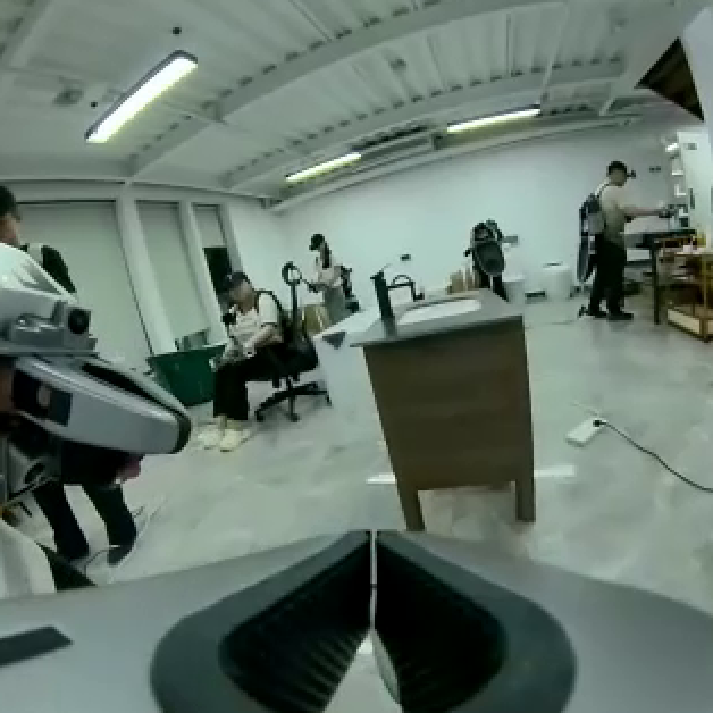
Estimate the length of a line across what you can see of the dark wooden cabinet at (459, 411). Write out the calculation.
Physical size ≈ 45.7 cm
Endpoints: (379, 421), (530, 404)
Size in pixels = sqrt((530 - 379)^2 + (421 - 404)^2) = 152 px
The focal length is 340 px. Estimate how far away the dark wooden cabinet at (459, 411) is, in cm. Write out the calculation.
Distance = focal length * physical size / size in pixels = 340 * 45.7 / 152 = 102.2 cm
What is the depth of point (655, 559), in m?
0.77
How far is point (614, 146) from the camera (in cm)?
375.7
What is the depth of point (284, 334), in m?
2.53
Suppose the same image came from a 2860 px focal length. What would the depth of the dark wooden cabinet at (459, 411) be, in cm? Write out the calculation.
Distance = focal length * physical size / size in pixels = 2860 * 45.7 / 152 = 859.9 cm
